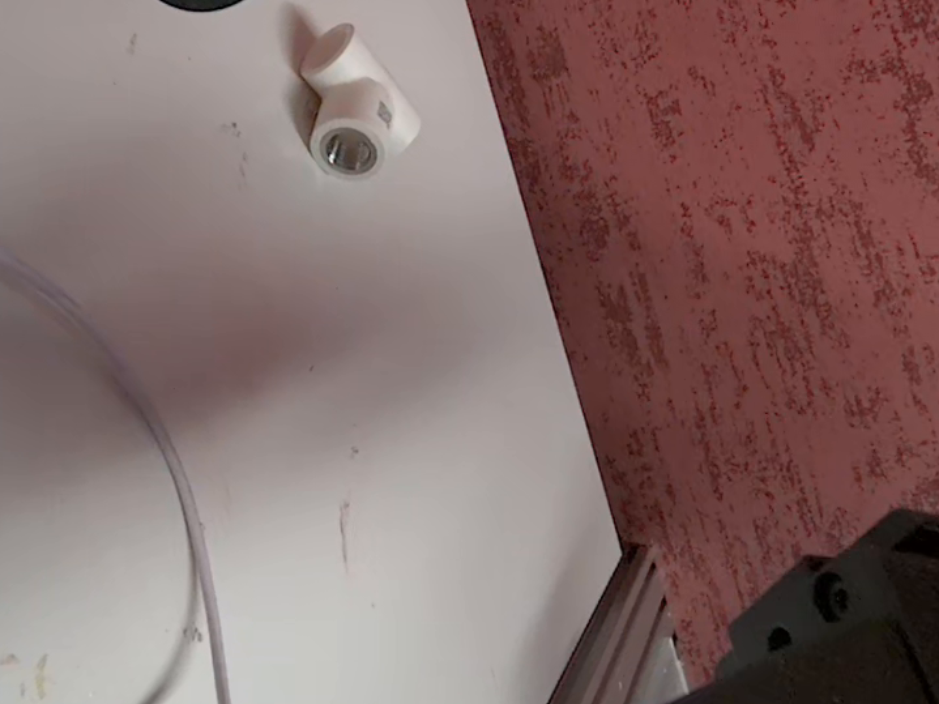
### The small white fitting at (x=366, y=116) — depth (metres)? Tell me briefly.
The distance between the lens and the small white fitting at (x=366, y=116) is 0.425 metres.

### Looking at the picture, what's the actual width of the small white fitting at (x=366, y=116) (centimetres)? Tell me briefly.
The real width of the small white fitting at (x=366, y=116) is roughly 6.5 centimetres.

